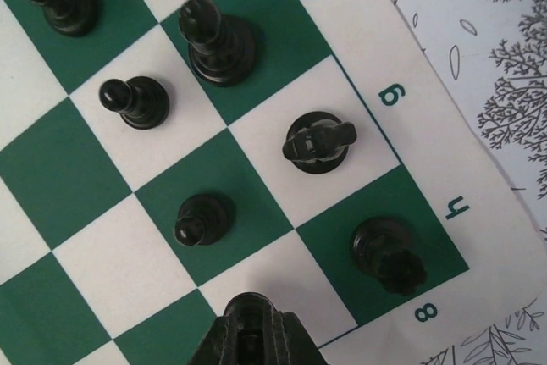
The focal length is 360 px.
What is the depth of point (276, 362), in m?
0.069
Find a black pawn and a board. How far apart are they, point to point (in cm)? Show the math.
Black pawn: pixel (135, 97), depth ≈ 9.6 cm
Board: pixel (54, 301), depth ≈ 12.6 cm
Offset across the image ≈ 7.2 cm
Depth offset = 12.6 - 9.6 = 3.0 cm
Distance = √(offset across the image² + depth offset²) = √(7.2² + 3.0²) = 7.8 cm
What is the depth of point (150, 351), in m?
0.124
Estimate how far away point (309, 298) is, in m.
0.115
